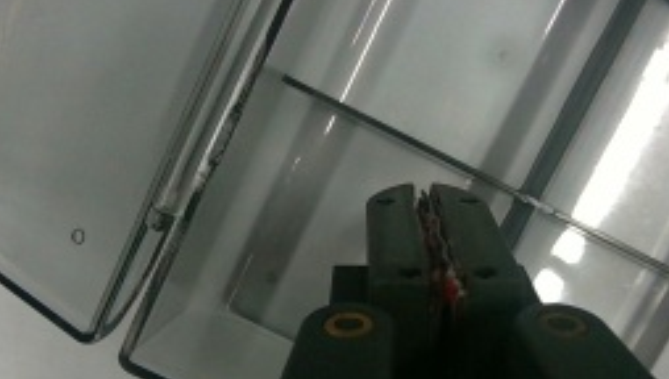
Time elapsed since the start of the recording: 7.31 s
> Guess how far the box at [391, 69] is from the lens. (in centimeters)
14.1
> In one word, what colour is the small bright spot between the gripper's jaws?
Red
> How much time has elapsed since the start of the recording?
7.31 s
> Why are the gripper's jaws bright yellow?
The gripper's jaws are not bright yellow; they are dark, close to black.
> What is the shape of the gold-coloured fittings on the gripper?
The gold-coloured fittings are round and ring-like.
